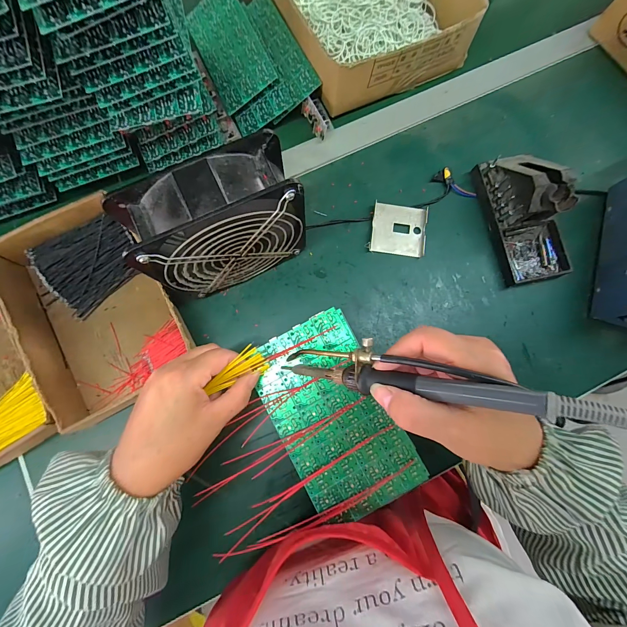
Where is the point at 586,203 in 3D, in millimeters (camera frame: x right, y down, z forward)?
(376, -153, 406)

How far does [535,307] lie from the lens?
369 mm

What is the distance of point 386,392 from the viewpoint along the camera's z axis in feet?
0.620

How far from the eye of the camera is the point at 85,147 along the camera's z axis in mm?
344

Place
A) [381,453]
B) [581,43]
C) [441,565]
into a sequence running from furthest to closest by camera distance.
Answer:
[581,43] → [381,453] → [441,565]

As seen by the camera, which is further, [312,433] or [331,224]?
[331,224]

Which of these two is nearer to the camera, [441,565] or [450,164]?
[441,565]

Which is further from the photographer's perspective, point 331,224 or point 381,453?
point 331,224

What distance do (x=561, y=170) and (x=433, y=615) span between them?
42.5cm

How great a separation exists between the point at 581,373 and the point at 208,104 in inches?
22.48

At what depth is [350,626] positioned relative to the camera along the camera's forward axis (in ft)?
0.646

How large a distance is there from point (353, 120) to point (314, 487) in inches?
17.86

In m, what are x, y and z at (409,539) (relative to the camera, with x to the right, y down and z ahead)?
(0.076, 0.180, 0.234)

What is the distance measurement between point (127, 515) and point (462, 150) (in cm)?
53.1

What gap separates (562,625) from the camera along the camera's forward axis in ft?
0.568

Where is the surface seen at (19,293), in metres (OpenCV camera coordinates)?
(-0.336, -0.023, 0.336)

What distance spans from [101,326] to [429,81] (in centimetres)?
56.0

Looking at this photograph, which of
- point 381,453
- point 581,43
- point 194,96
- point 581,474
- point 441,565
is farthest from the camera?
point 581,43

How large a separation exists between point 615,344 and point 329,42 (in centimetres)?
55.5

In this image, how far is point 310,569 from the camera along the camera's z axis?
235 mm

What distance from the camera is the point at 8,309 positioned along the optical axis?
31.5 centimetres

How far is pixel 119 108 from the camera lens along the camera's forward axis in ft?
1.017

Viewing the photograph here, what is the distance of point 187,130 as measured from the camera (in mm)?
381
